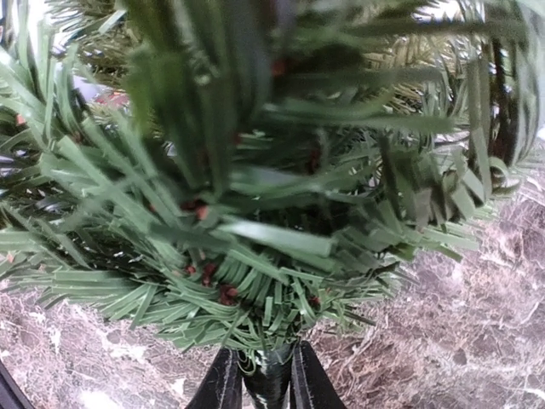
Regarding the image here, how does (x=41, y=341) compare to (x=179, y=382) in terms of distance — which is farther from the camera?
(x=41, y=341)

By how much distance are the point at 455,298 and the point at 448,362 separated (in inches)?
2.61

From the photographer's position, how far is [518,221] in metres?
0.283

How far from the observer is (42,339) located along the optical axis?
0.778ft

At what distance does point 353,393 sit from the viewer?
0.203 feet

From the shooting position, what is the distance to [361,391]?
6.0 cm

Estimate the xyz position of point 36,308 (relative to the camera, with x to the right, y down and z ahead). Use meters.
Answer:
(-0.276, 0.126, 0.262)

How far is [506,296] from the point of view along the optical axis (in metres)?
0.227

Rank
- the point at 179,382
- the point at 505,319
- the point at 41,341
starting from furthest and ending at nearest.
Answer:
the point at 41,341, the point at 505,319, the point at 179,382

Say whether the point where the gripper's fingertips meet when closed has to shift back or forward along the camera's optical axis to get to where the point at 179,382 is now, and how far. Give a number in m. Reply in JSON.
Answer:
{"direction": "back", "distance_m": 0.028}

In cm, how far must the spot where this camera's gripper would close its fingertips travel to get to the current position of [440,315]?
22.3

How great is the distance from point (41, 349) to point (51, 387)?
0.047 metres

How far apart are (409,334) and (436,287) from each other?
0.194ft

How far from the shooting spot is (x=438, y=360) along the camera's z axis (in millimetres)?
204

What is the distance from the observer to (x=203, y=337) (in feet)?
0.281

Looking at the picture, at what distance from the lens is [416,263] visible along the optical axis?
0.885 ft

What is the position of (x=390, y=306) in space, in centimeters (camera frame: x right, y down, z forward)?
(11.8, 9.5, 24.5)

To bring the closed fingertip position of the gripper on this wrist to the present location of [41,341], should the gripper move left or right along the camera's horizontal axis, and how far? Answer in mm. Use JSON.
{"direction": "left", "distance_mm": 251}

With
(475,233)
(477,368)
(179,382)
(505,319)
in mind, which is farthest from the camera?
(475,233)

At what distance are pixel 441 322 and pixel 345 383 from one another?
0.729ft

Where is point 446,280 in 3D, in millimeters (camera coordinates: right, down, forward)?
(186, 78, 252)

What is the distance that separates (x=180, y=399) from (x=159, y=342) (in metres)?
0.208

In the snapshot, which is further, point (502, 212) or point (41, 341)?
point (502, 212)

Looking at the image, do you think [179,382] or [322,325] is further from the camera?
[322,325]

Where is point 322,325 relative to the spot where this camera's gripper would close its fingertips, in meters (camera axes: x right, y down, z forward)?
(0.051, 0.055, 0.147)

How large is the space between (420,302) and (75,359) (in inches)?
13.74

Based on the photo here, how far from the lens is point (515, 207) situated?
0.298 metres
